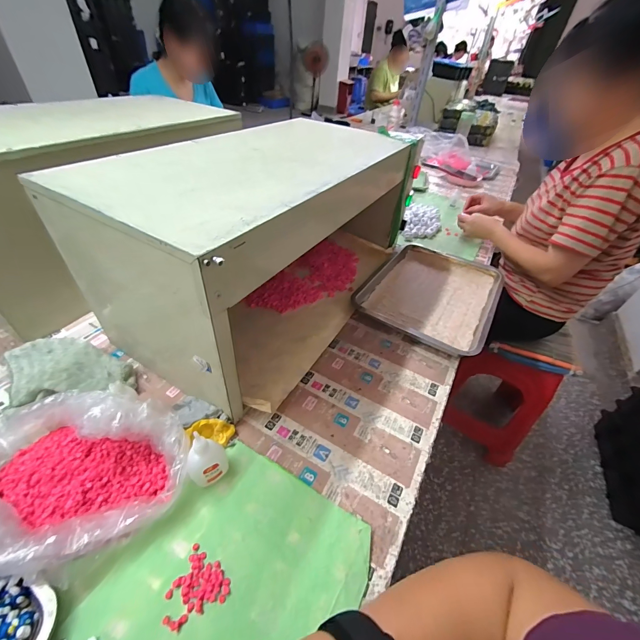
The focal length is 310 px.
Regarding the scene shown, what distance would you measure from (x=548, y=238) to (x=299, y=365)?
67.1 cm

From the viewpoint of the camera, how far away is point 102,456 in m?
0.389

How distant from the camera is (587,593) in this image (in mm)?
887

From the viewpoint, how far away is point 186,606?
0.998 ft

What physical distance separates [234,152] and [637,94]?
79.1 cm

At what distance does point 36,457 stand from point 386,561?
17.39 inches

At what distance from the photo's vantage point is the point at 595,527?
1004 mm

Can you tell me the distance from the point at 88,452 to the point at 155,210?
1.049 ft

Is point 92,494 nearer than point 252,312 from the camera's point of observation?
Yes

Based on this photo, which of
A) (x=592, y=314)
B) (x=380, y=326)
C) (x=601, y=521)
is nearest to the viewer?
(x=380, y=326)

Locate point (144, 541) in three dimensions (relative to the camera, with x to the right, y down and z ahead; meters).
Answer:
(-0.197, 0.248, 0.344)

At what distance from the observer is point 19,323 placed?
0.527 meters

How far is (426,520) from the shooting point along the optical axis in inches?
39.60

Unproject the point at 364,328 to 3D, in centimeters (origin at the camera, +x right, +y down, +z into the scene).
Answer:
(9.1, 1.8, 62.3)

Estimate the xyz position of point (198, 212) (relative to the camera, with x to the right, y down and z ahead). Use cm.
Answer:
(-12.6, -11.2, 31.8)

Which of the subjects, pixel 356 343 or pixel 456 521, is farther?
pixel 456 521

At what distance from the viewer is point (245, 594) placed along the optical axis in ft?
1.026

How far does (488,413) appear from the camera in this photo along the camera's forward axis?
1414 mm

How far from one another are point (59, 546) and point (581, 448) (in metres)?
1.608

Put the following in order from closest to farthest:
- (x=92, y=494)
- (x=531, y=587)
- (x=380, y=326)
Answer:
(x=531, y=587) → (x=92, y=494) → (x=380, y=326)

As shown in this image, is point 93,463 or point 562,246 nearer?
point 93,463

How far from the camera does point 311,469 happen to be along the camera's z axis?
1.346 feet

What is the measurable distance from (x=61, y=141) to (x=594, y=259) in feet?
3.504
